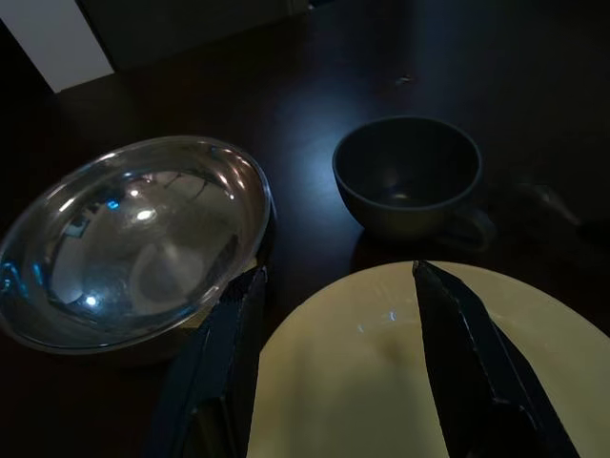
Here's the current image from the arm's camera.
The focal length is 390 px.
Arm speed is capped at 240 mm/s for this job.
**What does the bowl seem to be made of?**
Shiny metal, likely stainless steel

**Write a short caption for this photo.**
A gripper reaches over tableware on a dark table in dim light.

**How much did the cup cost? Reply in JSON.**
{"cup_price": null, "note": "can't tell from the photo"}

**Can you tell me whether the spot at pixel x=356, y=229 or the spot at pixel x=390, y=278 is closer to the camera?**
spot at pixel x=390, y=278

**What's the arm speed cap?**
The arm speed is capped at 240 mm/s.

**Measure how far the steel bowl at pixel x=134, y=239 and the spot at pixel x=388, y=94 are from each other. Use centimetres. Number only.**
28.4

